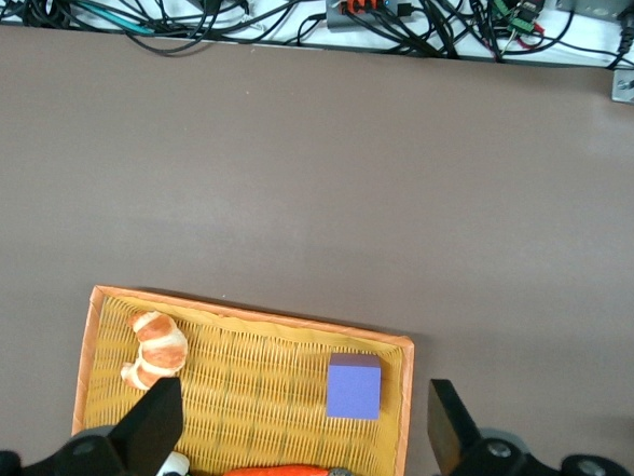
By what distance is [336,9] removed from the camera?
545mm

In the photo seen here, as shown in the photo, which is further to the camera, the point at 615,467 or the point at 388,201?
the point at 388,201

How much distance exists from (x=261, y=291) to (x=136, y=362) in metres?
0.180

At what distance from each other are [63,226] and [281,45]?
1.284ft

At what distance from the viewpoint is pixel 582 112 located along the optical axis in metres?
0.530

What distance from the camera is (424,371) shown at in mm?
533

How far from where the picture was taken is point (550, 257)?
0.526 metres

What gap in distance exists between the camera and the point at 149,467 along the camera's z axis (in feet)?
0.406

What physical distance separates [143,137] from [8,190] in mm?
209

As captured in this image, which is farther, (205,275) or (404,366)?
(205,275)

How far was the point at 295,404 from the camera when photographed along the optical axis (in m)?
0.541

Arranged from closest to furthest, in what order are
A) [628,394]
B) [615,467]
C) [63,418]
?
1. [615,467]
2. [628,394]
3. [63,418]

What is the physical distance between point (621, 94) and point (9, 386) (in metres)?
0.908

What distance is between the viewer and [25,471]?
0.337ft

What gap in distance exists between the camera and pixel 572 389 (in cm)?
51.5

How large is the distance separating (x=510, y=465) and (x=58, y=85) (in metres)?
0.701

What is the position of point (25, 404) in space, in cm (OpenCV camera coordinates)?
(-40.2, 22.9, 58.2)

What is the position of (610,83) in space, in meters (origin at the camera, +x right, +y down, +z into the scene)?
(0.382, -0.200, 0.529)

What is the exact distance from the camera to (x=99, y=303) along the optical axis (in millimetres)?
519

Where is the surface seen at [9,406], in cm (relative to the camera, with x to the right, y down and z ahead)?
(-42.5, 23.3, 58.4)

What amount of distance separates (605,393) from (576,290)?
13.4 centimetres

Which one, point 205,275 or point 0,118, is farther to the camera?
point 0,118

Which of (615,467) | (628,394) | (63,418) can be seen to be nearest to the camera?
(615,467)
